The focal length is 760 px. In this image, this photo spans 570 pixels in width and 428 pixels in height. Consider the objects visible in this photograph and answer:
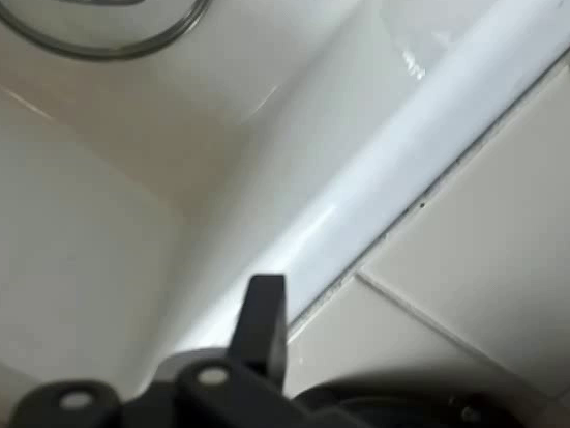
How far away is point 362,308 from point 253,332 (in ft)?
0.97

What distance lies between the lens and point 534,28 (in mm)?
333

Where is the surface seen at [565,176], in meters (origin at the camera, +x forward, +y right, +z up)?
(0.370, 0.140, 0.019)

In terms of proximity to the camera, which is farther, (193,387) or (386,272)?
(386,272)

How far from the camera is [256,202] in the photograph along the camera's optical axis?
0.51m

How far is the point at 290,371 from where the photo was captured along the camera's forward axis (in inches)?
17.86

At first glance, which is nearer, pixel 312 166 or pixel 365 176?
pixel 365 176

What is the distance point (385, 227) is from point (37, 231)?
0.28m

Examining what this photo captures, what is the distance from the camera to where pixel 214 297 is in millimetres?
442

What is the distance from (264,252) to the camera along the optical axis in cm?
41.9

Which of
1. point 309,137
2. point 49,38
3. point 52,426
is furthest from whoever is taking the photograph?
point 49,38

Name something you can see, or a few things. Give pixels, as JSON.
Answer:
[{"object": "glass lid", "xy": [92, 30]}]

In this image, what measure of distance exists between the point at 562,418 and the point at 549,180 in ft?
0.55

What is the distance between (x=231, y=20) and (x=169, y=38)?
52 millimetres

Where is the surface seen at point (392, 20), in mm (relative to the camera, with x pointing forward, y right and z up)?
(503, 72, 129)

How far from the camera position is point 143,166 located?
68.1 centimetres

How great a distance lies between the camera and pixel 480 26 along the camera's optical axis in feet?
1.11

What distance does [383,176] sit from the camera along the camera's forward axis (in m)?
0.38
